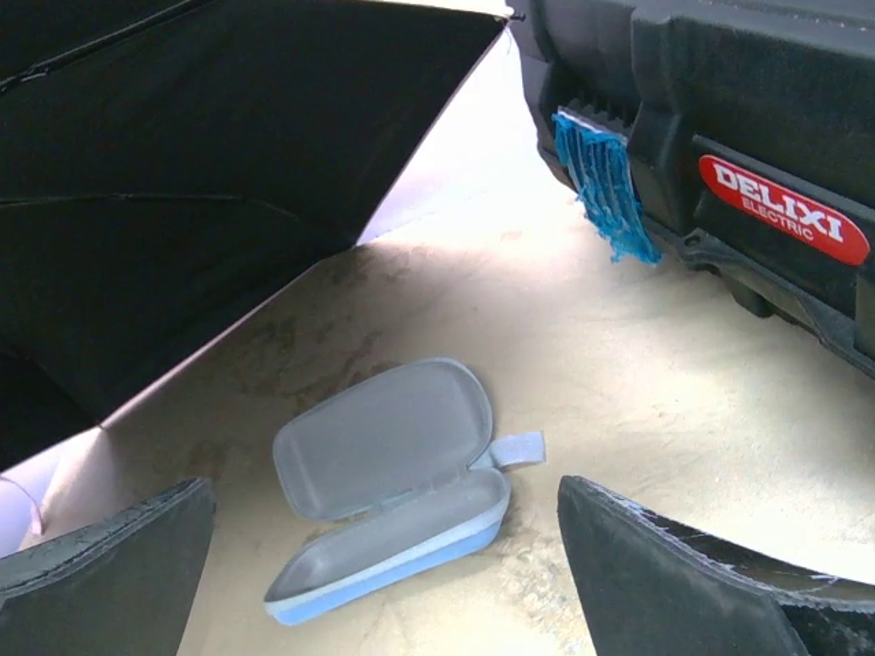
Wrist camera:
Estimate the left/right move needed to align the gripper with the case lid at <394, 436>. A rough figure will do.
Right: 8 millimetres.
What is the projected distance from the fingertips to the case lid at <394, 436> along the approach direction? A rough figure will do.
195 millimetres.
